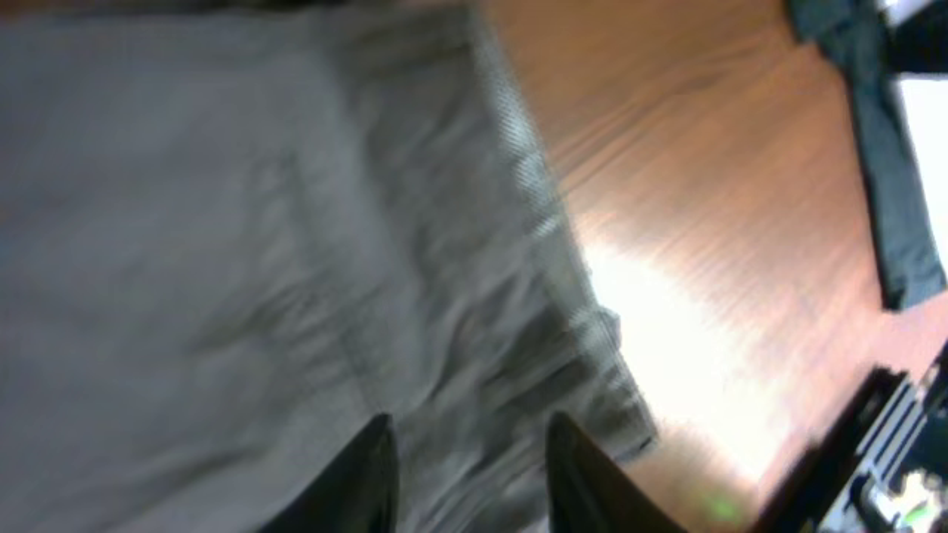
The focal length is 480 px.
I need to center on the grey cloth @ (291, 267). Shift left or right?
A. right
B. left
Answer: B
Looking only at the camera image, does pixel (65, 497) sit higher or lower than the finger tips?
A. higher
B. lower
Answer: B
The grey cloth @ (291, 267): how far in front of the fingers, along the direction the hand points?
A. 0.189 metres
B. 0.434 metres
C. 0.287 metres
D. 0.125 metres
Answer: D
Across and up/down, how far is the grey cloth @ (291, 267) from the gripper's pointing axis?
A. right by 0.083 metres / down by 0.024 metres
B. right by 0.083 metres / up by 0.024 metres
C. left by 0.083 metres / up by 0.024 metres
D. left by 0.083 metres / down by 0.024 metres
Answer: D
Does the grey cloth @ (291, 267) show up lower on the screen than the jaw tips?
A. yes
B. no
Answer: B
